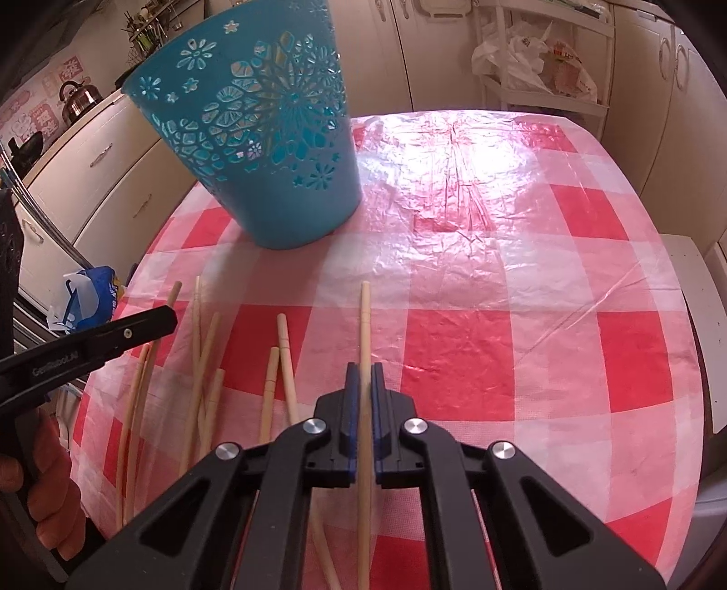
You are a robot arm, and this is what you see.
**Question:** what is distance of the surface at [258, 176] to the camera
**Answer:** 13.5 cm.

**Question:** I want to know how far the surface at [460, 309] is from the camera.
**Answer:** 14.1 cm.

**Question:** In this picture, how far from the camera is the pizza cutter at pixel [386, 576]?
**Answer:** Can't see any pizza cutter.

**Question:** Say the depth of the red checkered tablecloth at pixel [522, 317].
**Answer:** 12.9 cm.

